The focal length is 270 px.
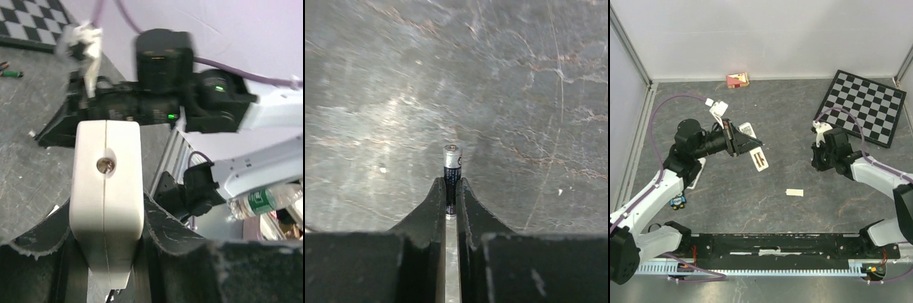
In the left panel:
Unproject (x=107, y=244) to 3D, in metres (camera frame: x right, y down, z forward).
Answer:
(-0.014, 0.028, 0.082)

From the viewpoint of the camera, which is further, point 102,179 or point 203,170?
point 203,170

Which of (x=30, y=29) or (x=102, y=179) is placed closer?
(x=102, y=179)

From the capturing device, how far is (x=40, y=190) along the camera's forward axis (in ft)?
1.31

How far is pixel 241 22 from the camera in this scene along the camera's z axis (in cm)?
66.7

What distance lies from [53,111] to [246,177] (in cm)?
36.9

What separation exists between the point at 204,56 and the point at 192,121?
0.43 m

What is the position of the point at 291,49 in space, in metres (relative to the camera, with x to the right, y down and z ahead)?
(0.321, -0.236, 0.677)

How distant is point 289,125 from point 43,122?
0.38 m

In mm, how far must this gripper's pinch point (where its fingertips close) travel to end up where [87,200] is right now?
76

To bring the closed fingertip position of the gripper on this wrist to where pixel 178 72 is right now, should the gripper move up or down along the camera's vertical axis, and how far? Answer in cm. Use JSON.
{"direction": "up", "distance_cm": 10.8}

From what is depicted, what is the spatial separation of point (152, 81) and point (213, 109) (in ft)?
0.28

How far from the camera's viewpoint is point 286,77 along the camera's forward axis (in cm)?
71.2

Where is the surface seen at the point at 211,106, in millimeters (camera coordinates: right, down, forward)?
(70, -55, 343)

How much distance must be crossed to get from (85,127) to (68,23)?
646 millimetres

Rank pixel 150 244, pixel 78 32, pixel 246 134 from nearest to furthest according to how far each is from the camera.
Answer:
pixel 150 244
pixel 78 32
pixel 246 134

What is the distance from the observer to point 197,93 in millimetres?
346

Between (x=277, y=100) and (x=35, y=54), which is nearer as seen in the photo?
(x=277, y=100)

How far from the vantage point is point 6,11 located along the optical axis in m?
0.48

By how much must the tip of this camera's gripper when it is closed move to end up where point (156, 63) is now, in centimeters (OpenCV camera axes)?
(2.7, -11.5, 15.2)

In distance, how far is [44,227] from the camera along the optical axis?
8.1 centimetres

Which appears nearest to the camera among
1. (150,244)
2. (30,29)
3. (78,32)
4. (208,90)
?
(150,244)

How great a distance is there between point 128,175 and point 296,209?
1518mm

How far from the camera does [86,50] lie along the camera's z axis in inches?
11.50

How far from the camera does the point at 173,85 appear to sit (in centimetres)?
32.7

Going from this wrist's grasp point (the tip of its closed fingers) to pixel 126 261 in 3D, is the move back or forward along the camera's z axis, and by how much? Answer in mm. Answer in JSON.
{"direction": "back", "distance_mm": 50}

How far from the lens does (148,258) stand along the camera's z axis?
7.1 centimetres
